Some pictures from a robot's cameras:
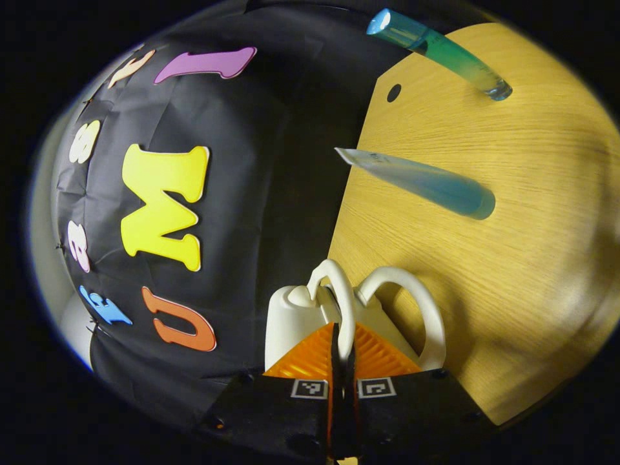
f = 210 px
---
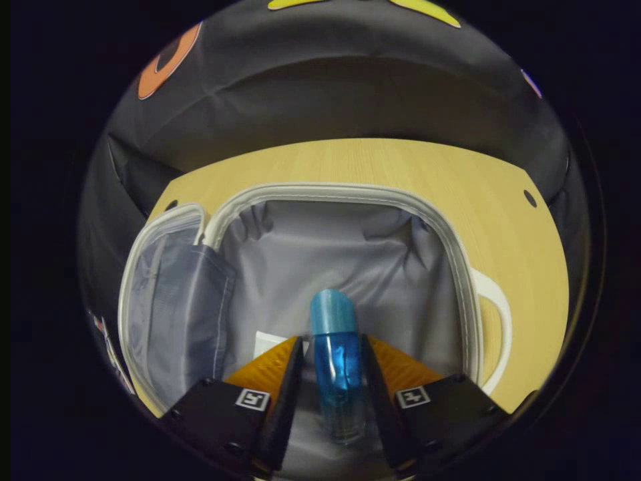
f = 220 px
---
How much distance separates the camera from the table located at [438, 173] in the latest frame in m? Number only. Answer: 0.343
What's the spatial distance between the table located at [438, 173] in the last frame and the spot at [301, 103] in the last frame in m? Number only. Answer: 0.329
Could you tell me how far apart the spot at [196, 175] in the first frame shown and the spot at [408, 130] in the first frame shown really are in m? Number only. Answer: 0.460
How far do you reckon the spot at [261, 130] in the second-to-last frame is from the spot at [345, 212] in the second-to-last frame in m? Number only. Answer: 0.293
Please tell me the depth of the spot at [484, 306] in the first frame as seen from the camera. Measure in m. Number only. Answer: 0.094
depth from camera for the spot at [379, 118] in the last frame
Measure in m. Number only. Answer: 0.416
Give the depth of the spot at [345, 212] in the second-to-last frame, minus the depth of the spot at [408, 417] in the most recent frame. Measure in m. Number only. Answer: 0.389
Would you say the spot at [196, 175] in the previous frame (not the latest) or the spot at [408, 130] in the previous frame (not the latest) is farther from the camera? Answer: spot at [196, 175] in the previous frame (not the latest)
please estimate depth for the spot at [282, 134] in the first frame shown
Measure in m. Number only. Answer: 0.420
